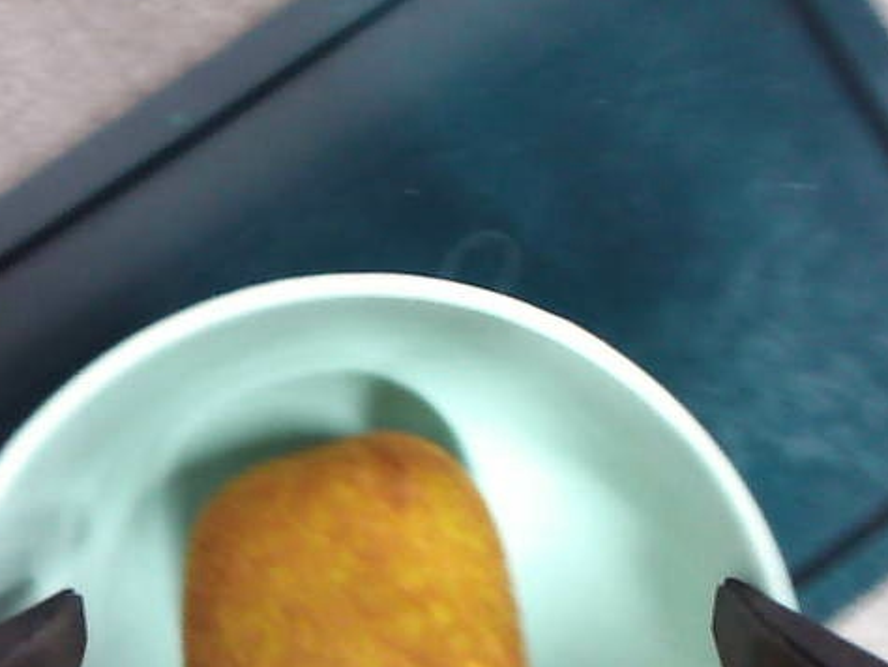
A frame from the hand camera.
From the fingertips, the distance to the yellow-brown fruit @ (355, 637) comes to 1 centimeter.
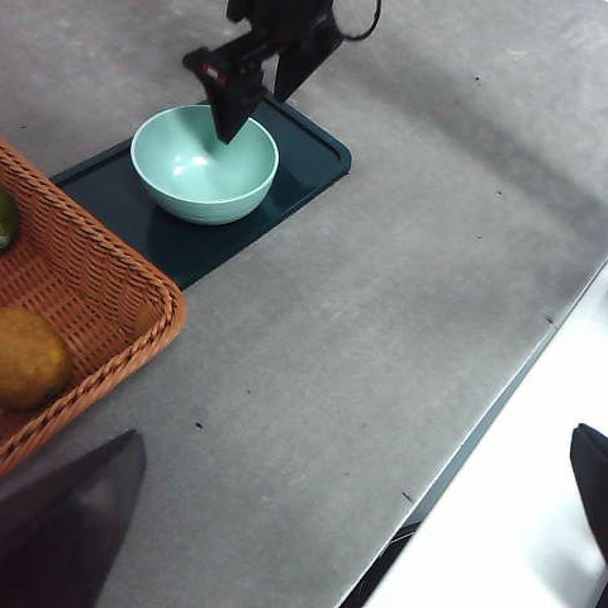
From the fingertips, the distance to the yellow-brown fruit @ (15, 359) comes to 32 centimeters.
